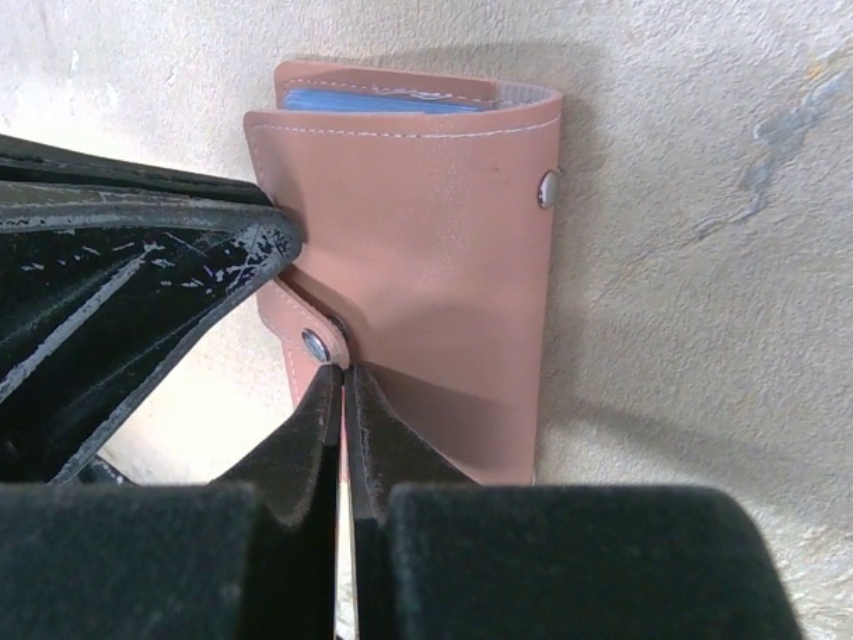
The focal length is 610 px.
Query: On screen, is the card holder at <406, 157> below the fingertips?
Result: no
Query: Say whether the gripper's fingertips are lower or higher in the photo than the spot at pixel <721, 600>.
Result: higher
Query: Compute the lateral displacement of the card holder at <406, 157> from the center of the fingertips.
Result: 12 millimetres right
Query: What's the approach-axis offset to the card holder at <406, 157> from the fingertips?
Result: 12 millimetres
